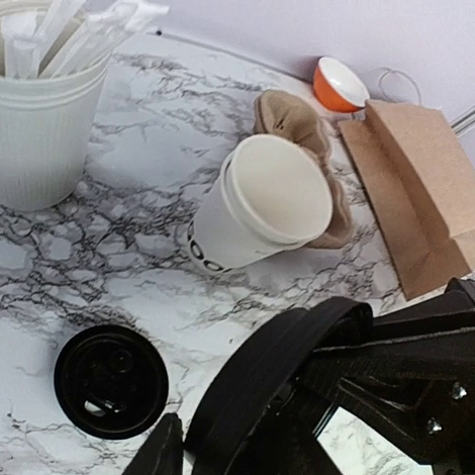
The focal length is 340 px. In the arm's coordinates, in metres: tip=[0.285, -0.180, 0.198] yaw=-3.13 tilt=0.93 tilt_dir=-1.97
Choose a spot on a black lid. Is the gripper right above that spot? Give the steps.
Black lid: at (111, 379)
Where the gripper would land: (231, 426)
Offset right in the image ~ -0.009 m
Offset up in the image ~ 0.014 m
Image right, in the arm's axes = (cos(yaw), sin(yaw)) = (cos(-3.13), sin(-3.13)) = (-1.000, -0.012)
Image up, in the arm's axes = (-sin(yaw), cos(yaw)) = (0.012, -1.000)
Move = offset right * image right + offset up * image up = -0.009 * (-1.000, -0.012) + 0.014 * (0.012, -1.000) = (0.009, -0.014) m
Target = tip + move = (0.285, -0.180) + (0.009, -0.014) = (0.294, -0.194) m
Length of the move = sqrt(0.009**2 + (-0.014)**2) = 0.017 m
Lined up (within 0.02 m)? 0.017 < 0.02, so yes
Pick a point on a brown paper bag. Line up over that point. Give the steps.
Brown paper bag: at (432, 206)
Where the gripper would land: (231, 426)
Offset right in the image ~ 0.372 m
Offset up in the image ~ 0.227 m
Image right, in the arm's axes = (cos(yaw), sin(yaw)) = (cos(-3.13), sin(-3.13)) = (-1.000, -0.012)
Image up, in the arm's axes = (-sin(yaw), cos(yaw)) = (0.012, -1.000)
Move = offset right * image right + offset up * image up = 0.372 * (-1.000, -0.012) + 0.227 * (0.012, -1.000) = (-0.369, -0.231) m
Target = tip + move = (0.285, -0.180) + (-0.369, -0.231) = (-0.084, -0.411) m
Length of the move = sqrt((-0.369)**2 + (-0.231)**2) = 0.435 m
Lined up already (within 0.02 m)? 0.435 >= 0.02, so no
